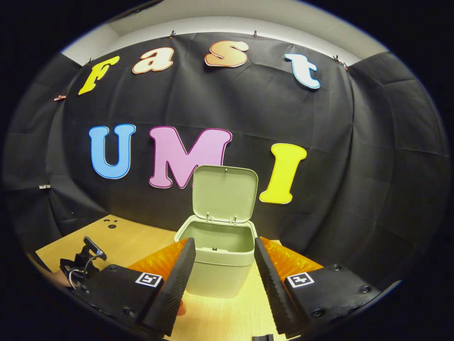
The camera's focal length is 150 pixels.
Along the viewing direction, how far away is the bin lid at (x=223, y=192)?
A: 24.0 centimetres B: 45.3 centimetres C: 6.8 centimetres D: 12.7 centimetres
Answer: B
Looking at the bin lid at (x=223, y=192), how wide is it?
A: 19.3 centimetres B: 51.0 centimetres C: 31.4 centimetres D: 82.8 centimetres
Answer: A
